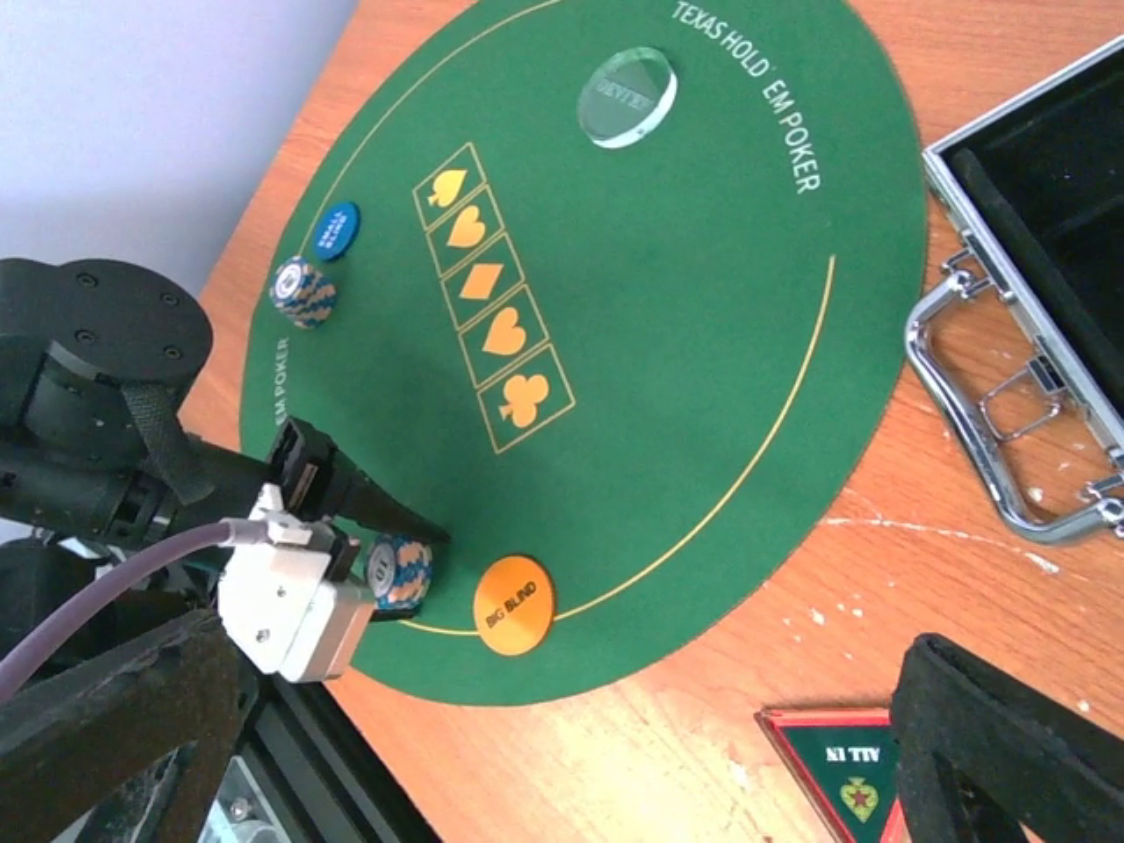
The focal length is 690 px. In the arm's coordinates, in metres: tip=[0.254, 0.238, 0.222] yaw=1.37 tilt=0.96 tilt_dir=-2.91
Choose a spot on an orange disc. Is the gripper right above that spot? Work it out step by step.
Orange disc: pixel (513, 606)
Going straight down, the gripper lands at: (857, 663)
Offset right in the image ≈ -0.159 m
Offset up in the image ≈ 0.030 m
Image right, in the arm's axes = (cos(yaw), sin(yaw)) = (cos(1.37), sin(1.37)) = (0.199, 0.980)
Image up, in the arm's axes = (-sin(yaw), cos(yaw)) = (-0.980, 0.199)
Move = offset right · image right + offset up · image up = -0.159 · (0.199, 0.980) + 0.030 · (-0.980, 0.199) = (-0.061, -0.150) m
New position = tip + move = (0.254, 0.238) + (-0.061, -0.150) = (0.193, 0.088) m
Length of the move = √((-0.061)² + (-0.150)²) = 0.162 m
Lined up (within 0.02 m)? 0.162 ≥ 0.02, so no
